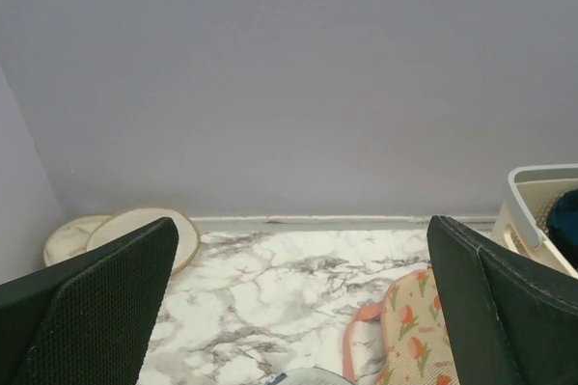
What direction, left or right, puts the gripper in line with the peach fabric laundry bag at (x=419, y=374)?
right

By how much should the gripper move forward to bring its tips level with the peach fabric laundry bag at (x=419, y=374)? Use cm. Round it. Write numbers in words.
five centimetres

